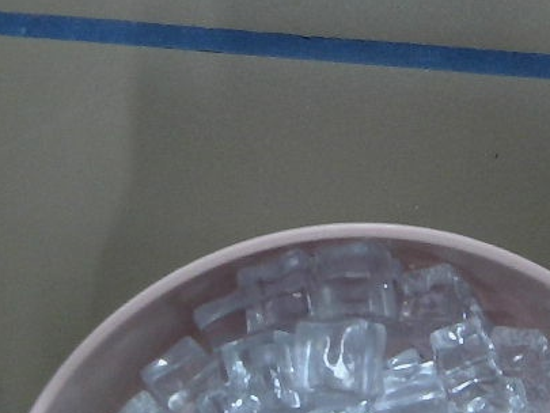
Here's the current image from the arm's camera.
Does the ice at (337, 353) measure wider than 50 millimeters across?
nope

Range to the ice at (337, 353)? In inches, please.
Estimated at 7.8 inches.

